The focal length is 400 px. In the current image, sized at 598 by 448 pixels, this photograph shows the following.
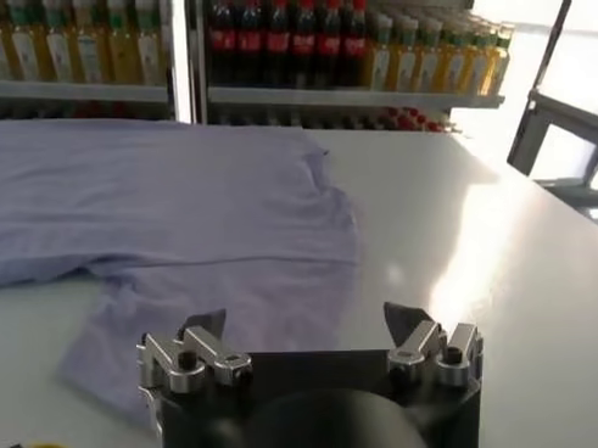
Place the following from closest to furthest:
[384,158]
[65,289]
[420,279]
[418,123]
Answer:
[65,289], [420,279], [384,158], [418,123]

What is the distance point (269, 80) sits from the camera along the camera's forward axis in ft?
3.642

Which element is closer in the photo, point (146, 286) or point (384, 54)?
point (146, 286)

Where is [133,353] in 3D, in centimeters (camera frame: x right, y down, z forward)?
(-10.4, 8.1, 24.8)

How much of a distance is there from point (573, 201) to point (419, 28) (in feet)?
5.847

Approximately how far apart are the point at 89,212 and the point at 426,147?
470 mm

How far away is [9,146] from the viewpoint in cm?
48.8

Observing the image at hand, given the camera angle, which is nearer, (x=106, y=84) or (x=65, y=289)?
(x=65, y=289)

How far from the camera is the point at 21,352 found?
0.244 metres

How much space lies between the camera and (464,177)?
0.526 m

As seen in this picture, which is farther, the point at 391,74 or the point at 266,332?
the point at 391,74

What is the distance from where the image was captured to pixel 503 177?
53.5 centimetres

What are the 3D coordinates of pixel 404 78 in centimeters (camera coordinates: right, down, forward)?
(30.4, -41.8, 114.7)

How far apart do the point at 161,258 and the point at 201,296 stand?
55 millimetres

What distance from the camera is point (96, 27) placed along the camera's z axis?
99.1 centimetres

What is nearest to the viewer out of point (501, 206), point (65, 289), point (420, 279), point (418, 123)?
point (65, 289)

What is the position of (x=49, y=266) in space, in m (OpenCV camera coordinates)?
(-0.191, 0.032, 0.301)

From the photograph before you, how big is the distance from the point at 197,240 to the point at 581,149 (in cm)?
258.3

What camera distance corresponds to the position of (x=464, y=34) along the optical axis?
3.666 ft

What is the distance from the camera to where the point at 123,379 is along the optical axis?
23.1 centimetres

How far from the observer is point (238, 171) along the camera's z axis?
1.587 ft

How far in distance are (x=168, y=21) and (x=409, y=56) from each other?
0.642 m

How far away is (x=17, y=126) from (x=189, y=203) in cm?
32.8
